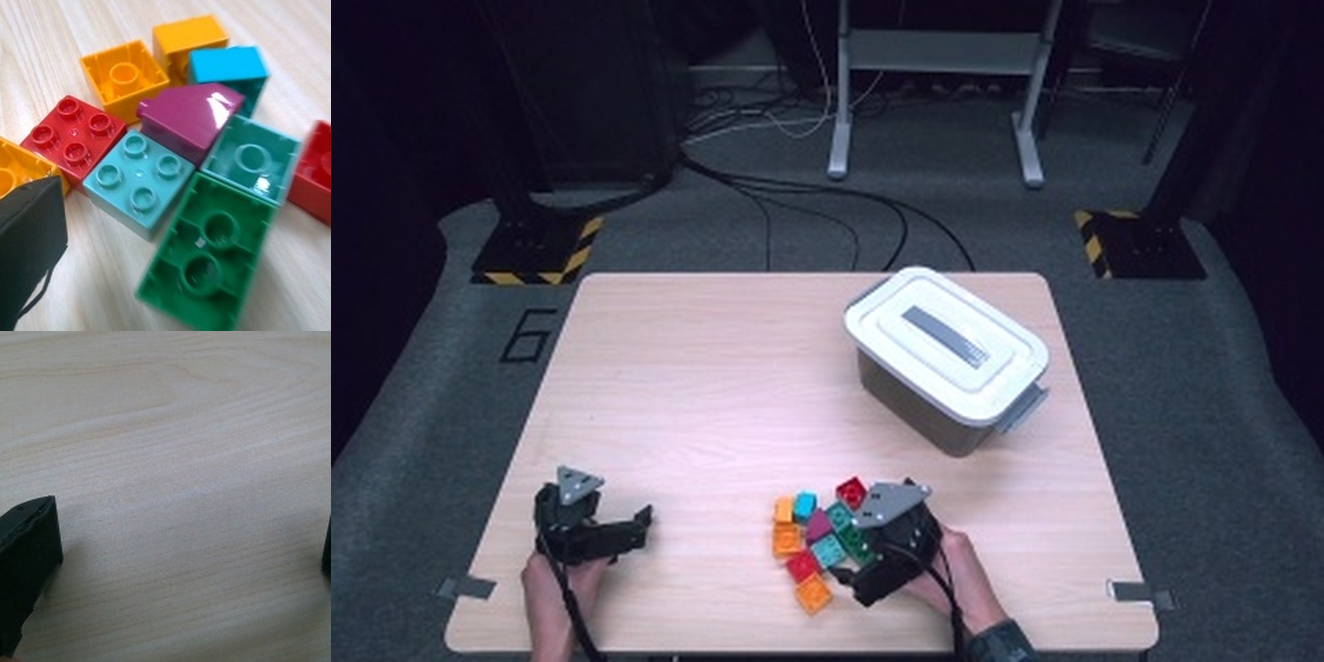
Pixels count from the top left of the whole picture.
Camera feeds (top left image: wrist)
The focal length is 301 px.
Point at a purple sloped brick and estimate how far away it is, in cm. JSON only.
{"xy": [189, 117], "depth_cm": 11.6}
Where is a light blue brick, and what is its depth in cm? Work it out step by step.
Location: (136, 181)
Edge pixels: (103, 160), (172, 203)
Span in the image = sqrt((172 - 103)^2 + (203 - 160)^2) = 81 px
Actual span ≈ 3.1 cm
Depth = focal length * actual span / span in the image = 301 * 3.1 / 81 = 11.5 cm
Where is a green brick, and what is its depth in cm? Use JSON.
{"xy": [213, 251], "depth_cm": 10.4}
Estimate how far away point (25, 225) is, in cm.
6.5
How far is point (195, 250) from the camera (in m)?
0.104
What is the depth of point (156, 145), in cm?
12.3
